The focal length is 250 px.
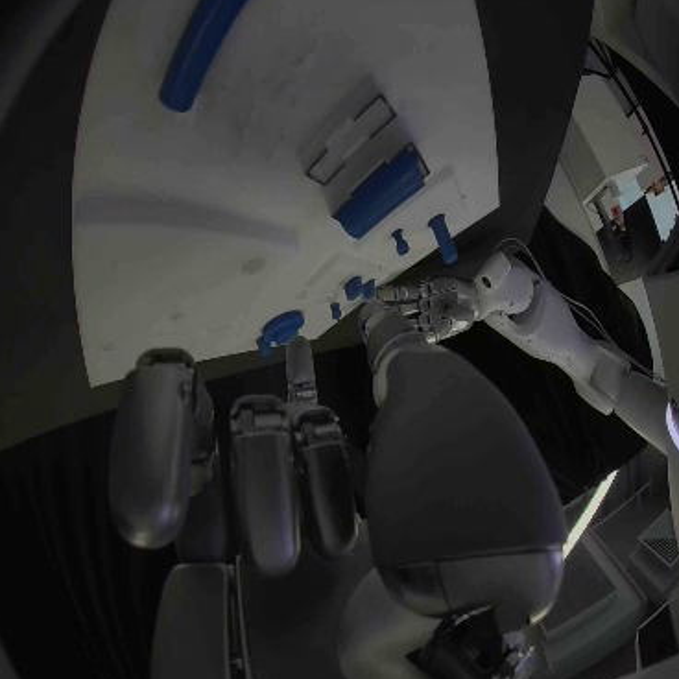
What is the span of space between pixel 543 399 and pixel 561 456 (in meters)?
0.28

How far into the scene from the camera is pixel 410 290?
387mm

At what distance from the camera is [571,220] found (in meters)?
0.94

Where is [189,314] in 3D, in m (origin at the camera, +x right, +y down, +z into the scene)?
(-0.128, -0.020, 0.191)

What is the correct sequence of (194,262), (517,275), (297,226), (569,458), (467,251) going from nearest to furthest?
1. (194,262)
2. (297,226)
3. (517,275)
4. (467,251)
5. (569,458)

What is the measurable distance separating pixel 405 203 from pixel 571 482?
4.994 feet

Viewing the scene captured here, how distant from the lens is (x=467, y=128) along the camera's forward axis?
15.2 cm

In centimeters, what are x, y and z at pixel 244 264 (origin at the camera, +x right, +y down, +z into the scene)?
(-7.1, -4.6, 17.9)

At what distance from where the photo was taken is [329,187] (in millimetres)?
150

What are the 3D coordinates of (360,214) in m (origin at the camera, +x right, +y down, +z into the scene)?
(0.013, -0.067, 0.160)

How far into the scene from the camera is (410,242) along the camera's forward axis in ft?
0.94

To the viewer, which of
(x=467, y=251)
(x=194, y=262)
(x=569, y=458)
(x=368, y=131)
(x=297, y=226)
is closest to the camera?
(x=368, y=131)

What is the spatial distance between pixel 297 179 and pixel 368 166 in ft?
0.15

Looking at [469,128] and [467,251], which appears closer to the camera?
[469,128]

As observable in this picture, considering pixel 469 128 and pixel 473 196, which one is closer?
pixel 469 128

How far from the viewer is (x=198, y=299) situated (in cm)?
18.2

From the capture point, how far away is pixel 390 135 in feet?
0.41

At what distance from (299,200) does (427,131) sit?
0.321 ft

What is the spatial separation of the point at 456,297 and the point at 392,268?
0.12 metres

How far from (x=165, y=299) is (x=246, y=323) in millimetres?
138

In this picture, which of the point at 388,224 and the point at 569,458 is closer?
the point at 388,224

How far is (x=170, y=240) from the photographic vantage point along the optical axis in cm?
12.3

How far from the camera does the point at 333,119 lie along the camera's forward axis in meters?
0.12
